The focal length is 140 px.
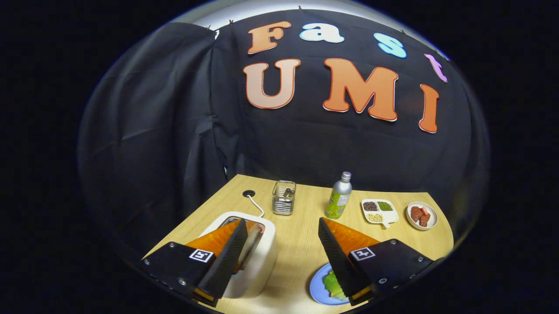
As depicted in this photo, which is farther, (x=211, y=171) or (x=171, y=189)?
(x=211, y=171)

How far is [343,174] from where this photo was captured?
392 mm

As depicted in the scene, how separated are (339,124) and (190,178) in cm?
84.0

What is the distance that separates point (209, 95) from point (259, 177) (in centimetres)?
68.3

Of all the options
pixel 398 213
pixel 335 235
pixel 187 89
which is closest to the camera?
pixel 335 235

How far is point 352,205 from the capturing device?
512mm

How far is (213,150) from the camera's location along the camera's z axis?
80.9 centimetres

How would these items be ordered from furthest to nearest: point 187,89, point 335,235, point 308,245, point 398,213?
point 187,89 > point 398,213 > point 308,245 > point 335,235

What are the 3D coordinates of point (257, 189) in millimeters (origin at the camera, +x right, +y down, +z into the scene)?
(-108, 134, 601)

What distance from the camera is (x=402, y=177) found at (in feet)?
1.864

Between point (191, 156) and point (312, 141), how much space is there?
658 millimetres

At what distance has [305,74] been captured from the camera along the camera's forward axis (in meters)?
0.540

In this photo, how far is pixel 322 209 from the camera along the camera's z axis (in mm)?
495

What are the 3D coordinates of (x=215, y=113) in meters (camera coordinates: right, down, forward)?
(-0.406, -0.346, 0.753)

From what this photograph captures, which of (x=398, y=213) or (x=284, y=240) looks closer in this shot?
(x=284, y=240)

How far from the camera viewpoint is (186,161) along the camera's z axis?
665 millimetres

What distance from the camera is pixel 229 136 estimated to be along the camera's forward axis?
858 mm

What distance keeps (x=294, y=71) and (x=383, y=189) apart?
2.725ft

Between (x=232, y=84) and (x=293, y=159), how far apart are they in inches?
25.01

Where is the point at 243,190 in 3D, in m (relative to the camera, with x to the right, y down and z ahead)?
(-0.170, 0.138, 0.589)

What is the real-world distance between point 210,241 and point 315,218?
42.4 cm

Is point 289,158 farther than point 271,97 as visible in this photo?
Yes

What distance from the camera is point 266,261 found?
0.557 feet
